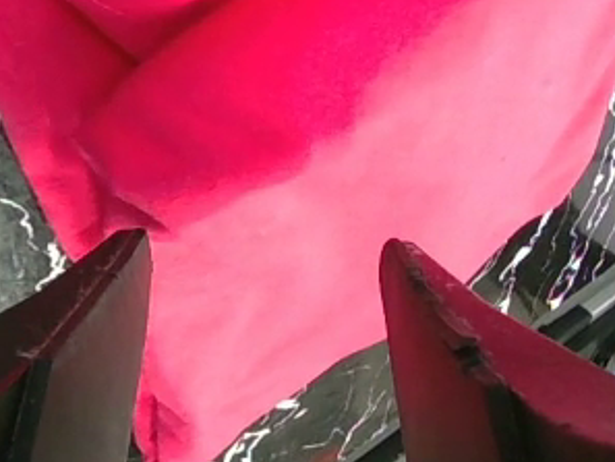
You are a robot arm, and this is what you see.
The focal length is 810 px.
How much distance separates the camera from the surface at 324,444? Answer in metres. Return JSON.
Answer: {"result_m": 0.373}
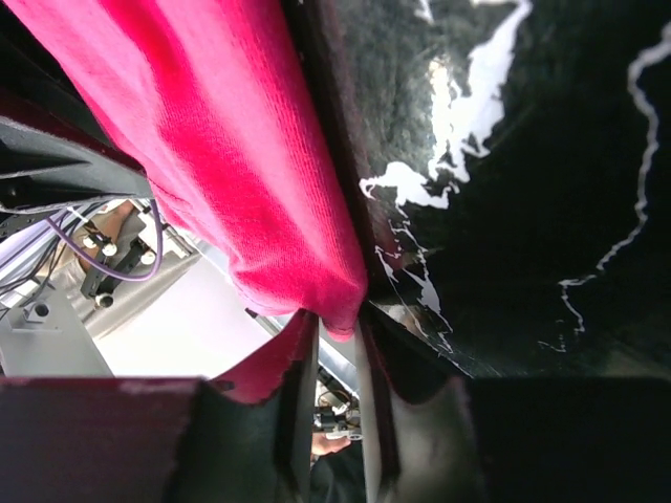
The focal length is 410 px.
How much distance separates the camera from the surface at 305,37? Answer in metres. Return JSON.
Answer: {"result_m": 0.058}
